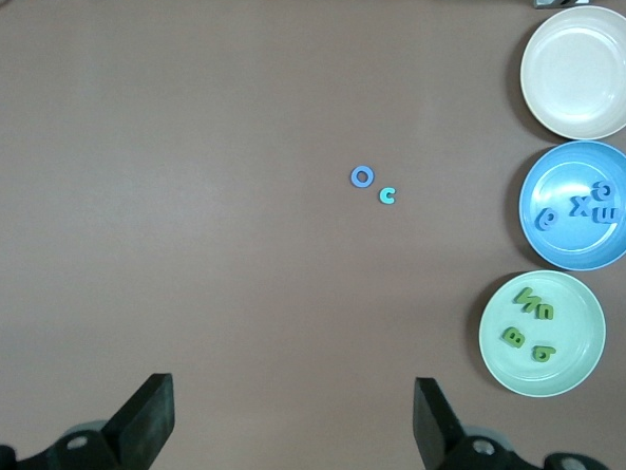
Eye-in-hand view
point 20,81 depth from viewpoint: 62.7cm
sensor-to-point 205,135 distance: 63.1cm
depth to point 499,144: 63.3cm
